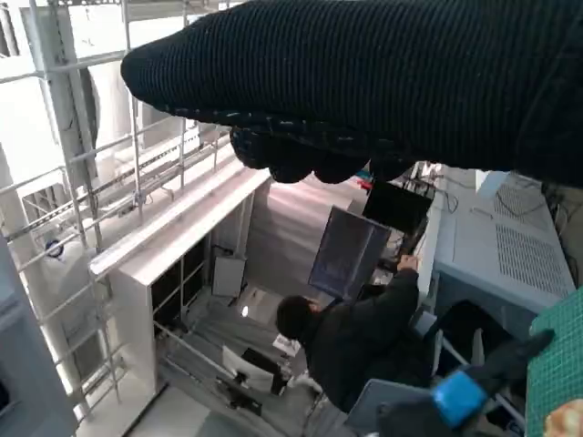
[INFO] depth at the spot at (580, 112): 48 millimetres
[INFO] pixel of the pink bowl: No pink bowl visible
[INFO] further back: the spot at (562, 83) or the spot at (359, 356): The spot at (359, 356)
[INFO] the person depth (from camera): 1184 millimetres
